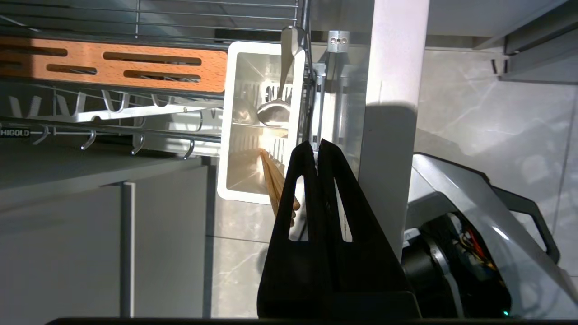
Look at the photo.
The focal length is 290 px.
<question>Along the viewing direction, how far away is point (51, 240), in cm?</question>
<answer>35.7 cm</answer>
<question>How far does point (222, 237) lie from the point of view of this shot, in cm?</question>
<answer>91.4 cm</answer>
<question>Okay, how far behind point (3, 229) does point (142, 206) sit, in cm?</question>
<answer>22.6 cm</answer>
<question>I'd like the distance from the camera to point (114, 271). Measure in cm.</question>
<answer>46.1 cm</answer>
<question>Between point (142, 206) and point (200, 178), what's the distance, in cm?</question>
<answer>25.7 cm</answer>
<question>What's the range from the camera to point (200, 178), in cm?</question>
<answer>78.2 cm</answer>
